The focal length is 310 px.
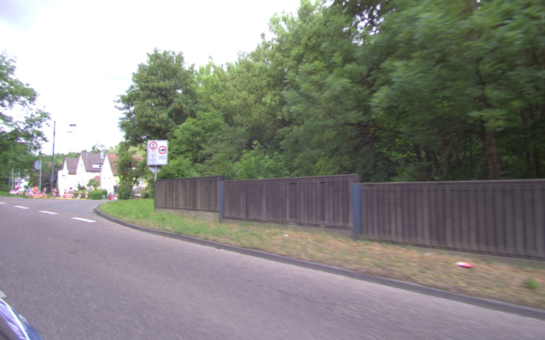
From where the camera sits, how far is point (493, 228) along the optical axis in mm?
4217

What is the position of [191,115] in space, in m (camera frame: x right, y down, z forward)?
(-8.12, -5.33, 30.52)

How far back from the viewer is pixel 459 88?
707cm

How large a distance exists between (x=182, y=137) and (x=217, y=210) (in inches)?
826

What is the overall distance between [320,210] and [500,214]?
2803mm

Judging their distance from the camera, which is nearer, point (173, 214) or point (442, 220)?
point (442, 220)

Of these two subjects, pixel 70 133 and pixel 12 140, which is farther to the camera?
pixel 70 133

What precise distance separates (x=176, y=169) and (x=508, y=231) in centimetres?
2173

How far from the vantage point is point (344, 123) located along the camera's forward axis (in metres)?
10.5

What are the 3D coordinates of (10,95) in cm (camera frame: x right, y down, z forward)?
(-2860, -784, 3249)

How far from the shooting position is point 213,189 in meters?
8.51

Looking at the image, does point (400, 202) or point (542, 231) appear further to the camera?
point (400, 202)

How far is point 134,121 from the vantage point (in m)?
30.5

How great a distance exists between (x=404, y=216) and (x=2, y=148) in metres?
38.5

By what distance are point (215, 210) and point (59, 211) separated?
27.3ft

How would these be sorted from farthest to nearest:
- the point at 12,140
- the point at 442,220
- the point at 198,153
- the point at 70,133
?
the point at 70,133, the point at 12,140, the point at 198,153, the point at 442,220

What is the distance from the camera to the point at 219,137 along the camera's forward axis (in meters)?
27.0

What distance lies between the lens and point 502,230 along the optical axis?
421cm

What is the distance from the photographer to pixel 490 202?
167 inches

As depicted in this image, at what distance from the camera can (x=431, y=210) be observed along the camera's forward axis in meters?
4.78

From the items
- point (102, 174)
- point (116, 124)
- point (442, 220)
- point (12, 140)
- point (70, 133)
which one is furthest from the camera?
point (102, 174)

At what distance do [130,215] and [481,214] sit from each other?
938cm

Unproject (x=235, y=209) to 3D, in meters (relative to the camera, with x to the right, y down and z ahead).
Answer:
(-0.95, 0.96, 7.84)
